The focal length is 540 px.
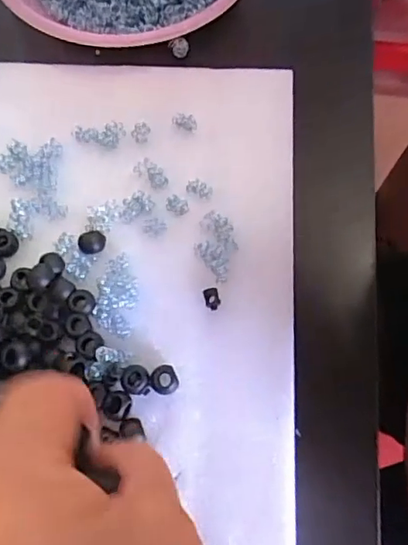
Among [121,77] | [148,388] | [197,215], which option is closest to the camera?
[148,388]

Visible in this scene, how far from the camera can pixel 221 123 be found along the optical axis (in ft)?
1.12

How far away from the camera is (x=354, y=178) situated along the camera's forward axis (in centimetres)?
45.1

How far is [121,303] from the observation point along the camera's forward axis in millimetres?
309

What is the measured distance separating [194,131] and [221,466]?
7.94 inches

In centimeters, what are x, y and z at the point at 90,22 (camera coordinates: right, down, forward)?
(-7.7, -17.1, 35.9)

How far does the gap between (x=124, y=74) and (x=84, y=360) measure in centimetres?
19.3

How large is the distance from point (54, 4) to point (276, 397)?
0.988ft

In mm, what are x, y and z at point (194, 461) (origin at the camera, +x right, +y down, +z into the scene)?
(-5, 100, 291)

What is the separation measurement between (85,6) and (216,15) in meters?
0.09

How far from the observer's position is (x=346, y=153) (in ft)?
1.47

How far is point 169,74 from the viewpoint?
357 mm

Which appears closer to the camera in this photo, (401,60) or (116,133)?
(116,133)

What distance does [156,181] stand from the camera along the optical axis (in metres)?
0.33

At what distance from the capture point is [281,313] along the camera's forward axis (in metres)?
0.31

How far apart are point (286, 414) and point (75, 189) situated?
0.18m

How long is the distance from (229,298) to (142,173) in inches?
3.79

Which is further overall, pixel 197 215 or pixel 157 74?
pixel 157 74

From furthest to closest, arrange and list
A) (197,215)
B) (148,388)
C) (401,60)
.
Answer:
1. (401,60)
2. (197,215)
3. (148,388)

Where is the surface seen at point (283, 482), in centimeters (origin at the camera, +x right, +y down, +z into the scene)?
(4.2, 11.1, 28.9)

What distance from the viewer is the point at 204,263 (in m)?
0.32

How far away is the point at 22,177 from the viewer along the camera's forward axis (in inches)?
13.00

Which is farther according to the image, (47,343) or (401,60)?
(401,60)
